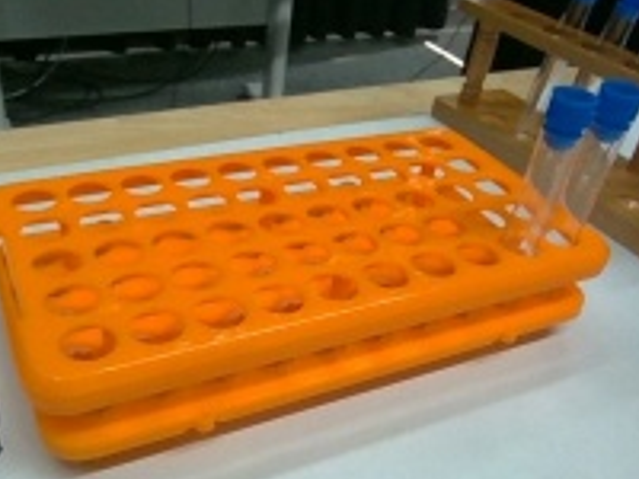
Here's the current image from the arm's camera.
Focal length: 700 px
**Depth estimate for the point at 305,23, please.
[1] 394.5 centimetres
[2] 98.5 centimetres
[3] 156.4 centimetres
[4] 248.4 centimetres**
4

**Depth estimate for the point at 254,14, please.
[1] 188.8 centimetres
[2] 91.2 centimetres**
1

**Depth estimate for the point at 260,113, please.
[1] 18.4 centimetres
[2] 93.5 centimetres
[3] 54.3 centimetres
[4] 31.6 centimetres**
3

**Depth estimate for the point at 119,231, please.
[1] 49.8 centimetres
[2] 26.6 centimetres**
2

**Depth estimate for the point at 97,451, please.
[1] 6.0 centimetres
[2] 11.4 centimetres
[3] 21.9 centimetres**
3

